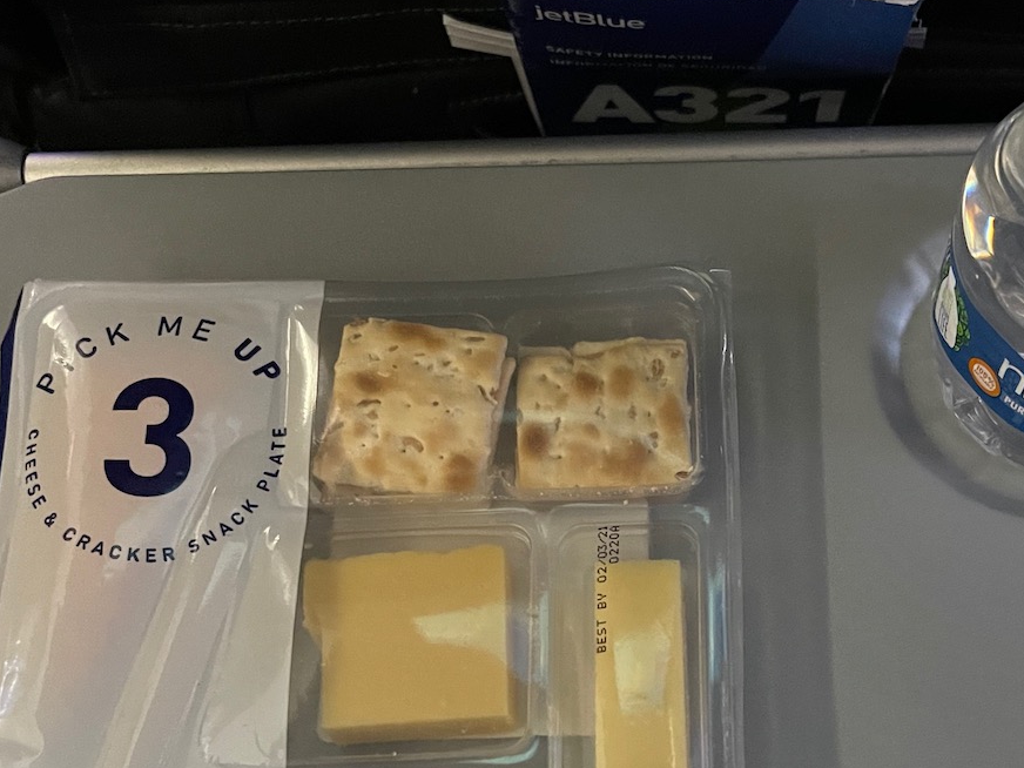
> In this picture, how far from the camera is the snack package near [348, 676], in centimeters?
29.8 centimeters
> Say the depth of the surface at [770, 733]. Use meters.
0.297 meters
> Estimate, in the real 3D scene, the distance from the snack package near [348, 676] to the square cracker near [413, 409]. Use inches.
2.3 inches
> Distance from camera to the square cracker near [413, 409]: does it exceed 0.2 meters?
yes
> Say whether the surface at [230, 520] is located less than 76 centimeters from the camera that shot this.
yes
